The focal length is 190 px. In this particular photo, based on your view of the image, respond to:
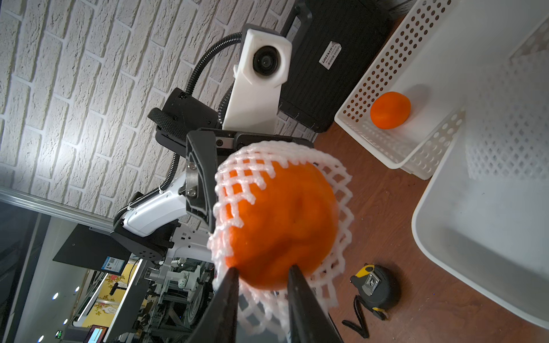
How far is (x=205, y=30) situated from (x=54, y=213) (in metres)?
0.774

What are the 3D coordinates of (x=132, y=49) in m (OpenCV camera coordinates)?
(-0.401, -0.334, 0.581)

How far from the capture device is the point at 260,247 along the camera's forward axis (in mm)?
87

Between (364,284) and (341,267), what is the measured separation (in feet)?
0.983

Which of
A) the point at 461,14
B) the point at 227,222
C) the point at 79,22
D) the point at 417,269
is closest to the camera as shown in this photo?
the point at 227,222

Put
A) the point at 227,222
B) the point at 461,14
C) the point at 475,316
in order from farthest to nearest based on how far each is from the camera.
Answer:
the point at 461,14, the point at 475,316, the point at 227,222

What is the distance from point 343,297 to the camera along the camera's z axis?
396mm

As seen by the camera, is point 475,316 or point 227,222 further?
point 475,316

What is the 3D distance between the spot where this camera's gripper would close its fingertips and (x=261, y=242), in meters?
0.022

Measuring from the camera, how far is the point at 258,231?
0.283 ft

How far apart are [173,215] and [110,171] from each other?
1.594 ft

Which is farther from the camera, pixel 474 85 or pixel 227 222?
pixel 474 85

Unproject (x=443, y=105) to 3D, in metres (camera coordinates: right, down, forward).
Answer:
(0.333, -0.108, 0.358)

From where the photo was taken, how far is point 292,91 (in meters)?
0.600

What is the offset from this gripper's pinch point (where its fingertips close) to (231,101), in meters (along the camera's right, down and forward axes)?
(-0.031, -0.106, 0.078)

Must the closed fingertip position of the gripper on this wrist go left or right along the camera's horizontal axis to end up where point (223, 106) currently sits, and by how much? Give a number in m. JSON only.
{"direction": "left", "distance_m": 0.040}

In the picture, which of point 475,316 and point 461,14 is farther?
point 461,14

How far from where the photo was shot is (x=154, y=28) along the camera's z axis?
0.577m

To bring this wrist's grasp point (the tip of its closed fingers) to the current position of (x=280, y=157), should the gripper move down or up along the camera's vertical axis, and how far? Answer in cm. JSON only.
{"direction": "up", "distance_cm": 5.6}

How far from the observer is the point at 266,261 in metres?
0.089

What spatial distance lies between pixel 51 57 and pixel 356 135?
2.794 ft

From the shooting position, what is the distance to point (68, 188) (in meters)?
0.668

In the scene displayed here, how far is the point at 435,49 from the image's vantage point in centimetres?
41.2

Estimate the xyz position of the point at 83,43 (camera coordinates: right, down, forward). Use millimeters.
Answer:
(-524, -336, 553)

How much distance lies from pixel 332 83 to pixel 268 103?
50.8cm

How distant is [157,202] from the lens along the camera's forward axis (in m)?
0.363

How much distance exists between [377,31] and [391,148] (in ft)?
1.182
